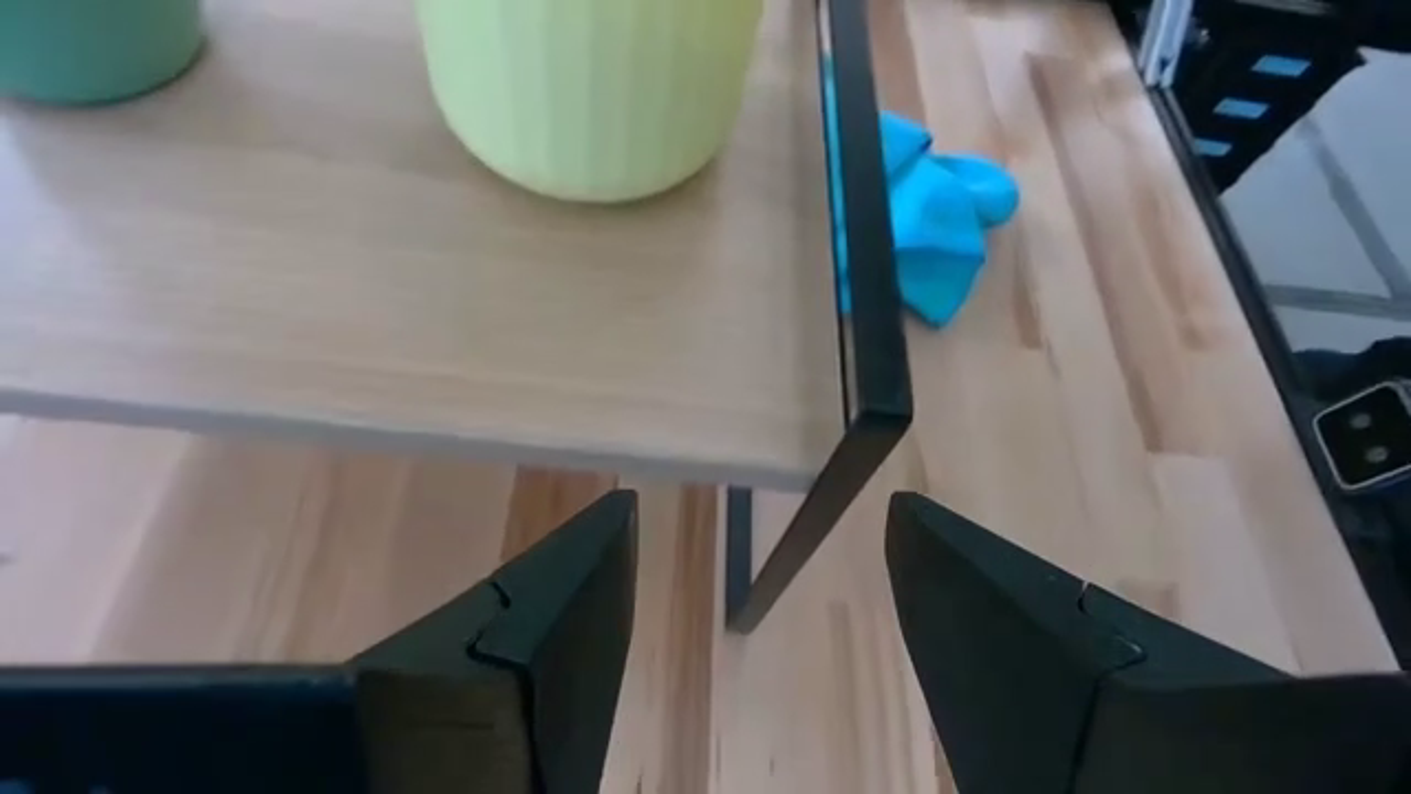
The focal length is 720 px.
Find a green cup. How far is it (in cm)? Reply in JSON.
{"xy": [91, 51], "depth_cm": 17.4}
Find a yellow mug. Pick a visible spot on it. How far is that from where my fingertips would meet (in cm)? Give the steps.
Where the fingertips would meet: at (776, 528), depth ~ 11.0 cm
Yellow mug: at (585, 87), depth ~ 15.7 cm
Ahead = object depth - fingertip depth = 15.7 - 11.0 = 4.7 cm
Right of the fingertips ~ -3.8 cm
Down from the fingertips ~ -8.9 cm
Total distance = sqrt(ahead**2 + right**2 + down**2) = sqrt(4.7**2 + (-3.8)**2 + (-8.9)**2) = 10.8 cm
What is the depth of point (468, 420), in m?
0.158
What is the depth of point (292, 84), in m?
0.201
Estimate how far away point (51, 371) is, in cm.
15.0
